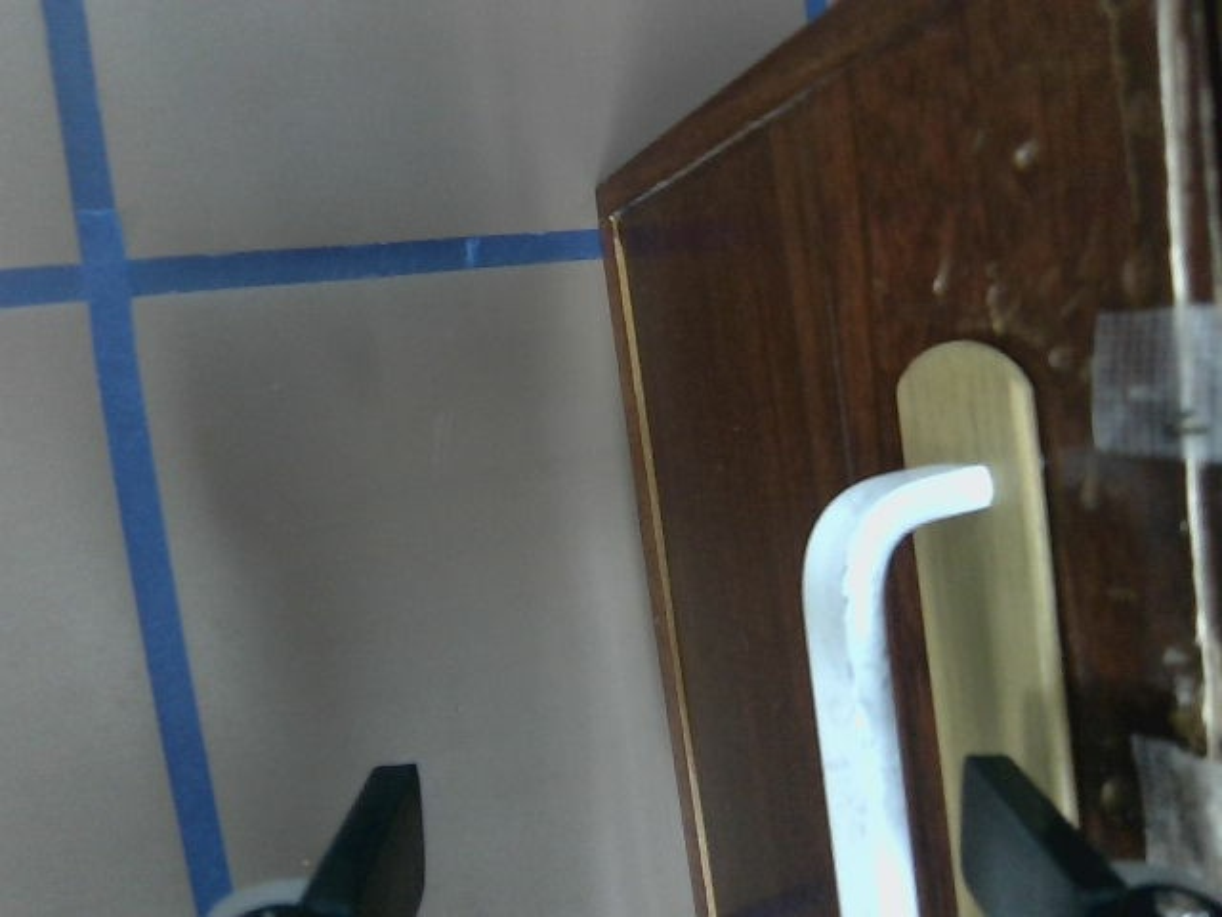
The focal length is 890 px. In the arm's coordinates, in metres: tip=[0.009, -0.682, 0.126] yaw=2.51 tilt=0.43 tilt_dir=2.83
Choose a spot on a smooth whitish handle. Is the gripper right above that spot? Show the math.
Smooth whitish handle: pixel (867, 520)
Going straight down, the gripper lands at: (502, 658)
Offset right in the image ≈ 0.016 m
Offset up in the image ≈ 0.048 m
Image right, in the arm's axes = (cos(yaw), sin(yaw)) = (cos(2.51), sin(2.51)) = (-0.807, 0.590)
Image up, in the arm's axes = (-sin(yaw), cos(yaw)) = (-0.590, -0.807)
Move = offset right × image right + offset up × image up = 0.016 × (-0.807, 0.590) + 0.048 × (-0.590, -0.807) = (-0.041, -0.029) m
Target = tip + move = (0.009, -0.682) + (-0.041, -0.029) = (-0.032, -0.711) m
Length of the move = √((-0.041)² + (-0.029)²) = 0.050 m
Lined up (within 0.02 m)? 0.050 ≥ 0.02, so no
